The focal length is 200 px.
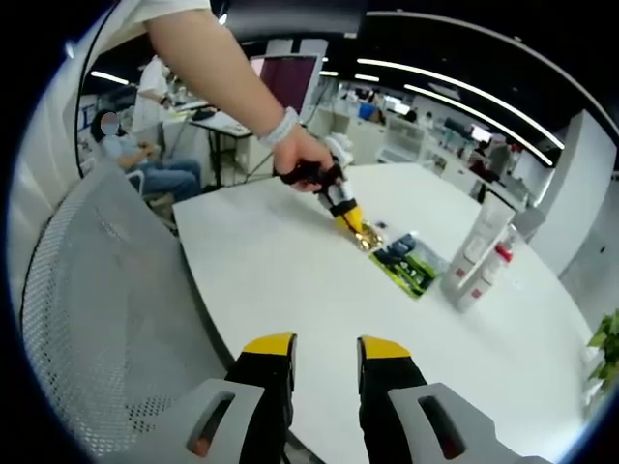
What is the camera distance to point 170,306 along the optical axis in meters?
0.197

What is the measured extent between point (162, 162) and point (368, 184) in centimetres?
132.6

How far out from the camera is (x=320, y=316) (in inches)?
9.81

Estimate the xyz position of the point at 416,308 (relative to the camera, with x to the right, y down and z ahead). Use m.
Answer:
(0.146, 0.105, 0.283)

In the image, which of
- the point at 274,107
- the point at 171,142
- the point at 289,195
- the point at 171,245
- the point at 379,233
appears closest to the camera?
the point at 274,107

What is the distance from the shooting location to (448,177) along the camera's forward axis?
1.980m

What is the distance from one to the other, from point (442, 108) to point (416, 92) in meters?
0.774

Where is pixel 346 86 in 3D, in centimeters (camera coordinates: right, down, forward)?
(63.3, -407.7, 422.4)

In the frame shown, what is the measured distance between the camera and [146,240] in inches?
7.72

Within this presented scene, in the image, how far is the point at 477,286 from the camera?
0.830 feet

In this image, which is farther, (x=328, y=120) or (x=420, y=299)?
(x=328, y=120)

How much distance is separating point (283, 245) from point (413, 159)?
6.127ft

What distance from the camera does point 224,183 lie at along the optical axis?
5.668 ft

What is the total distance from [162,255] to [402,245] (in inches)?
16.72

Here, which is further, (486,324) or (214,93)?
(486,324)

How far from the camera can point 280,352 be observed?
8.3cm

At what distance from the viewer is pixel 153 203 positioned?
3.942 feet
